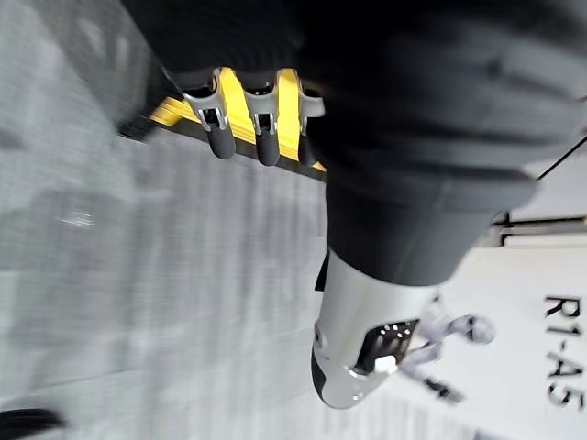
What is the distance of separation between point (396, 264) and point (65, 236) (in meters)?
0.59

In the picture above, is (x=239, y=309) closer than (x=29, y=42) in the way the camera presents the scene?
No

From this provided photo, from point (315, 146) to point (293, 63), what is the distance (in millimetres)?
21

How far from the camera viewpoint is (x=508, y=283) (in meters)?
0.65

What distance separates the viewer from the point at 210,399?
0.63 metres

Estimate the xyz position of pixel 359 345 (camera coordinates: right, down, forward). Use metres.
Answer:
(0.022, 0.045, 0.107)

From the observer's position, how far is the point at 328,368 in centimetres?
12.3

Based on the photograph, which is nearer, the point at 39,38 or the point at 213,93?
the point at 213,93

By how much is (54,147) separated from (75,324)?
305 mm

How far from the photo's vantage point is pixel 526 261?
2.091ft

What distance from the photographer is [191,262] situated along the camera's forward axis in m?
0.62

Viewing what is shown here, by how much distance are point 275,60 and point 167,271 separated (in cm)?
59.8

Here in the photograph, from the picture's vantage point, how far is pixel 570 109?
53 millimetres

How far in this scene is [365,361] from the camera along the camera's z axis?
0.11m

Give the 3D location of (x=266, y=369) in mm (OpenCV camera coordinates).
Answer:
(-96, 383, 746)

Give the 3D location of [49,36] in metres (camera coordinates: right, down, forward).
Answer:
(-0.442, -0.336, 0.470)

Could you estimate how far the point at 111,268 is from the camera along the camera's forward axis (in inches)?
20.26

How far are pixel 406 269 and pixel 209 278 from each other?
24.92 inches

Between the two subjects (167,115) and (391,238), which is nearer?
(391,238)

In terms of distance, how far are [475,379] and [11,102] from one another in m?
1.09

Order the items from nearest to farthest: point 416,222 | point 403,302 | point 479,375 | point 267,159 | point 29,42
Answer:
point 416,222
point 403,302
point 267,159
point 29,42
point 479,375

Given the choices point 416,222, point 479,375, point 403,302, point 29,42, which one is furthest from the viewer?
point 479,375

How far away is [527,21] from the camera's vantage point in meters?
0.04
